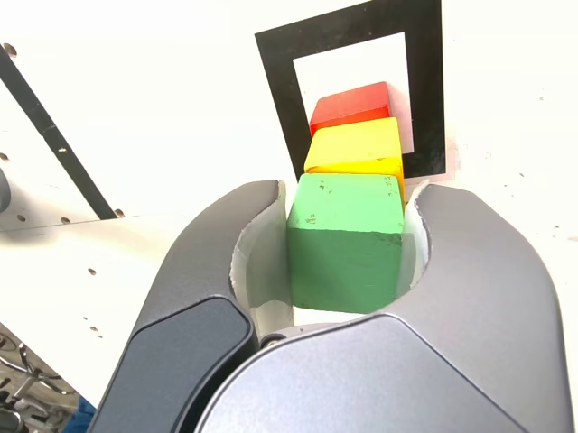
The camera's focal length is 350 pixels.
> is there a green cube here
Yes
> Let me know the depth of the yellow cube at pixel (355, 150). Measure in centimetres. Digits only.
15.0
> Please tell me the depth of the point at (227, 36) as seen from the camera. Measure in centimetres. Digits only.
20.2
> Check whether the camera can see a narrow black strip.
Yes
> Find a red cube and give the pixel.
(353, 103)
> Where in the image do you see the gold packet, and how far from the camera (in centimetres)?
Can't see any gold packet
